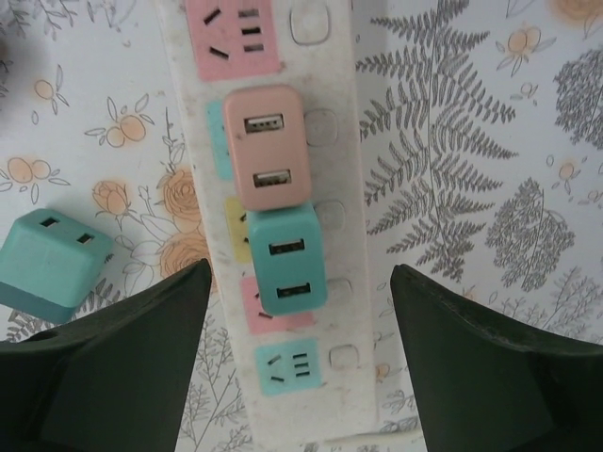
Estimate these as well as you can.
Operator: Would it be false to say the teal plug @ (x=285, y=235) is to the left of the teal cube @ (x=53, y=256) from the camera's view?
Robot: yes
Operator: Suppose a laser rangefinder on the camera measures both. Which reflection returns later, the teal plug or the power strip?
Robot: the power strip
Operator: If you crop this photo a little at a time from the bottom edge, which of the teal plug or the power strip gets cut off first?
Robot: the power strip
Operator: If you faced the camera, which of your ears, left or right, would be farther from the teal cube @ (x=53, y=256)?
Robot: left
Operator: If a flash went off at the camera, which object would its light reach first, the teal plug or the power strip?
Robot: the teal plug
